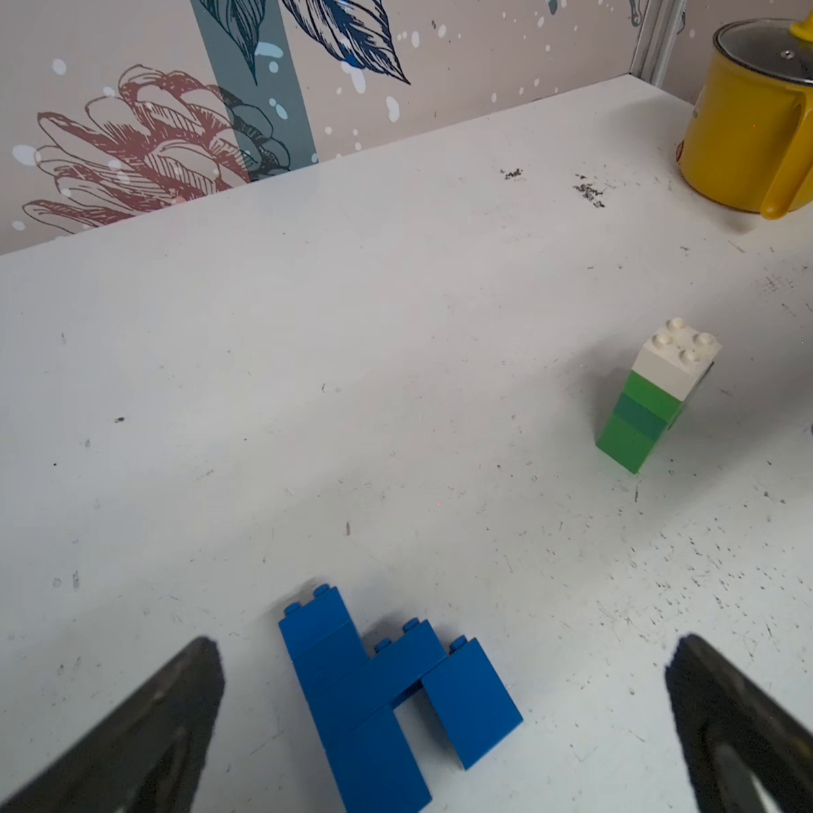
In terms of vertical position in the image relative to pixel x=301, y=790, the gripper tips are further up.
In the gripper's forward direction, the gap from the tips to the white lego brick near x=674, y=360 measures 16.3 centimeters.
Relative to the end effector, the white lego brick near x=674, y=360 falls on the right.
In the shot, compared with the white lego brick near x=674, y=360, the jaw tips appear lower.
